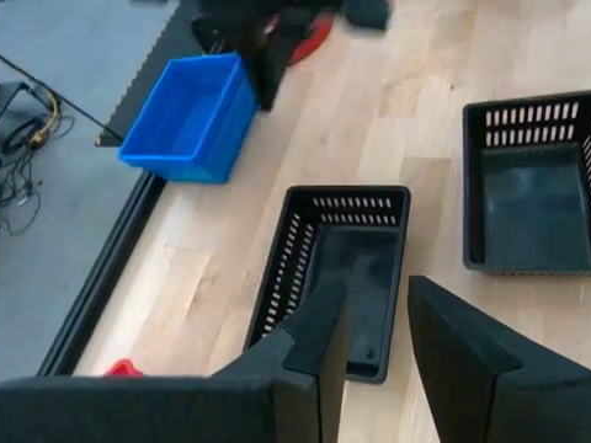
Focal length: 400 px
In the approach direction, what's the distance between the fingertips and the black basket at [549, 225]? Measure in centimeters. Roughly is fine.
22 cm
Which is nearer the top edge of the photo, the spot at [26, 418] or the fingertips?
the fingertips
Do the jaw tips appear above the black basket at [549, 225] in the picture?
no
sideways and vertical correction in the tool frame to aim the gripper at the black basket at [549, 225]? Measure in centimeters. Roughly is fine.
16 cm right, 6 cm down
